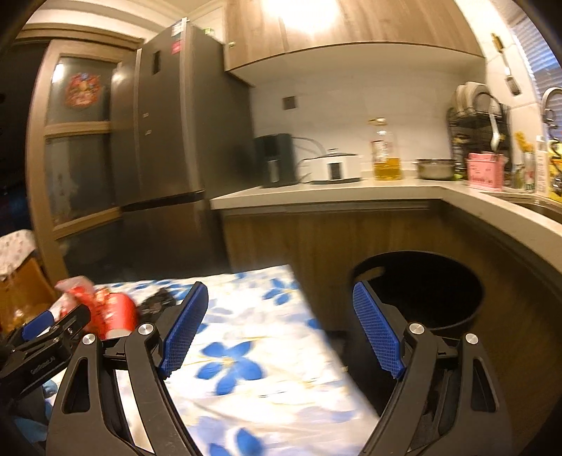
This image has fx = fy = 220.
(1) Looking at this photo, what's the depth of the point at x=339, y=53?
A) 84.8 centimeters B) 32.4 centimeters C) 137.2 centimeters D) 52.4 centimeters
Solution: A
(2) the point at x=183, y=221 further than 200 centimeters from cam
A) Yes B) No
Solution: B
(3) the point at x=269, y=393 further than 10 centimeters from cam
A) No B) Yes
Solution: B
(4) Which is closer to where the photo was taken from, the point at x=255, y=172 or the point at x=342, y=367?
A) the point at x=342, y=367 B) the point at x=255, y=172
Solution: A
(5) Please determine how far apart the point at x=339, y=53 and the point at x=342, y=367 are.
A) 277.1 centimeters B) 130.9 centimeters
Solution: B
